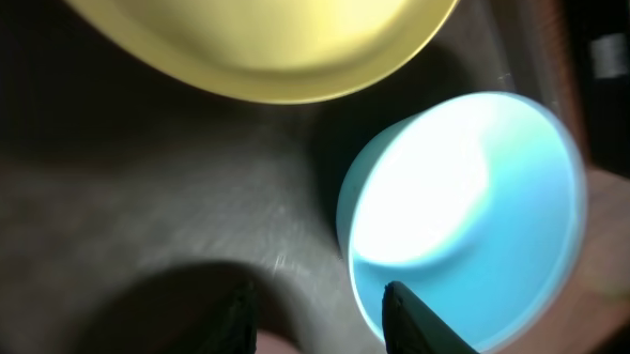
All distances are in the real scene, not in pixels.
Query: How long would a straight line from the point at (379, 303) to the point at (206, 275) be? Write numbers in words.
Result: eighty-two millimetres
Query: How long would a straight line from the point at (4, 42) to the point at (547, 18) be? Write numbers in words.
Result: two hundred fifty-four millimetres
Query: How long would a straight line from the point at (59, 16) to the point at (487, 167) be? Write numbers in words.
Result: two hundred five millimetres
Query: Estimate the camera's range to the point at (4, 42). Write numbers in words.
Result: one hundred twenty-four millimetres
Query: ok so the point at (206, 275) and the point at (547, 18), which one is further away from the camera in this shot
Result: the point at (547, 18)
